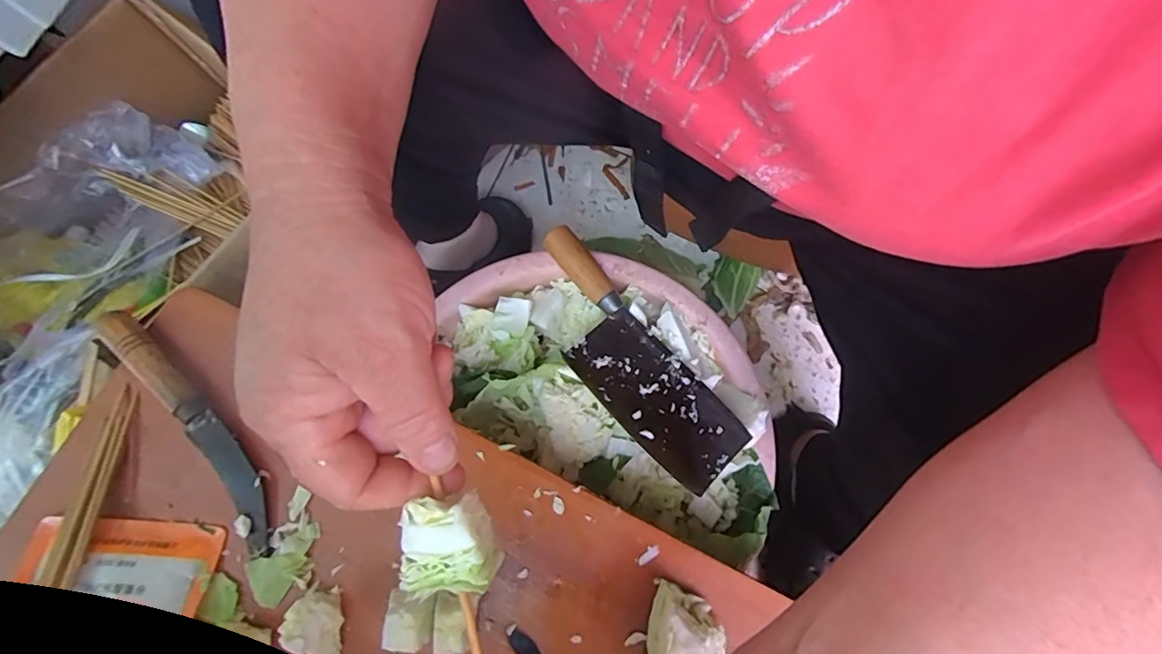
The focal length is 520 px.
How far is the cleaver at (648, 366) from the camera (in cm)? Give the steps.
Opposite edges: (543, 241), (735, 457)
Physical span across the line of sight ~ 26.7 cm
Apparent span = sqrt((735 - 543)**2 + (457 - 241)**2) = 289 px
Depth = focal length * physical span / apparent span = 520 * 26.7 / 289 = 48.0 cm
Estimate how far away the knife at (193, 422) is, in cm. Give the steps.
Opposite edges: (103, 314), (269, 547)
Physical span across the line of sight ~ 20.6 cm
Apparent span = sqrt((269 - 103)**2 + (547 - 314)**2) = 286 px
Depth = focal length * physical span / apparent span = 520 * 20.6 / 286 = 37.5 cm
